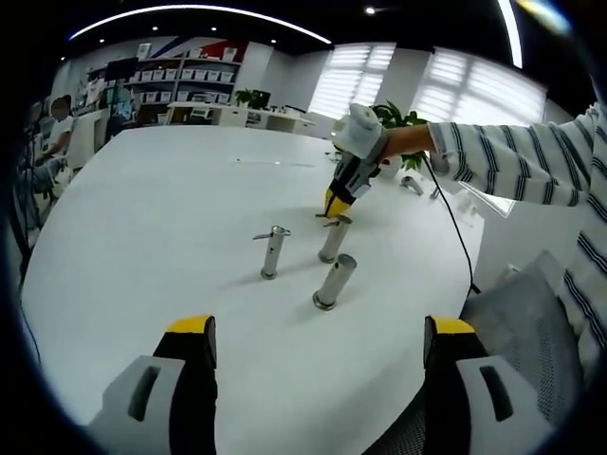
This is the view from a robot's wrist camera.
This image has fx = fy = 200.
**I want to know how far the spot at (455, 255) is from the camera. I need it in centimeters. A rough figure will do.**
44 centimeters

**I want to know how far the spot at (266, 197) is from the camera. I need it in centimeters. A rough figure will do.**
37 centimeters

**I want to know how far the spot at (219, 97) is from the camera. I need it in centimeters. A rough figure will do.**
360 centimeters

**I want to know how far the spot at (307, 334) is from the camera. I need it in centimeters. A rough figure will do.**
17 centimeters

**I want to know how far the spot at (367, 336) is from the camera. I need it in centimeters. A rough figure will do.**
19 centimeters

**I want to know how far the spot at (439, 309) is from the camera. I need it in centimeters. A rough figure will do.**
25 centimeters

